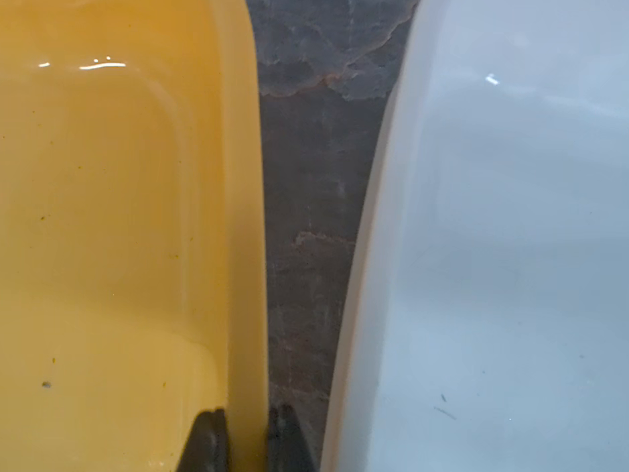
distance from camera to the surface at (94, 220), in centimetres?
I'd estimate 14.8 cm.
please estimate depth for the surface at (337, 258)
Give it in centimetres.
Close to 18.5 cm.
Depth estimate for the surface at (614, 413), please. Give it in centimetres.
About 20.0 cm from the camera.
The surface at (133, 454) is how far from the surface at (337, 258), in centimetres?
9.7 cm or so.
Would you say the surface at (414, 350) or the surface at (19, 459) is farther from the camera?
The surface at (414, 350) is more distant.
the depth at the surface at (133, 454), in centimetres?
14.8 cm.
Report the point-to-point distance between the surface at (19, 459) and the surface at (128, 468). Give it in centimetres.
Roughly 3.5 cm.
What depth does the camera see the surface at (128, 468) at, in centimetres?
That's 14.7 cm.
